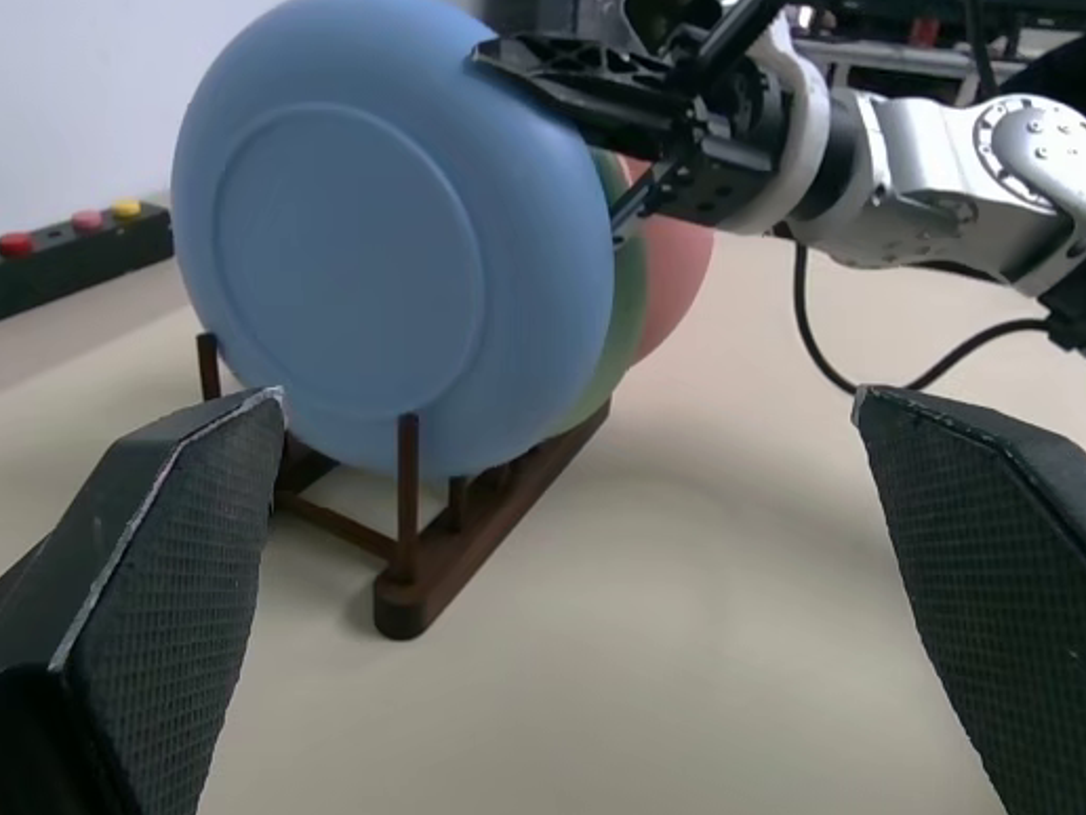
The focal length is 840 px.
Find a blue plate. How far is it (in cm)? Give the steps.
Pixel: (394, 232)
Opposite edges: (231, 44), (550, 426)
Size in pixels = √((550 - 231)² + (426 - 44)²) = 498 px
Real size ≈ 15.6 cm
Distance from the camera = focal length × real size / size in pixels = 840 × 15.6 / 498 = 26.3 cm
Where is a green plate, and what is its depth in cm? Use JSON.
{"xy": [605, 158], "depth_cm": 27.1}
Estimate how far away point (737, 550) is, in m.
0.34
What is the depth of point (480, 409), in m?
0.27
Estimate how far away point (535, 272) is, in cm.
24.1
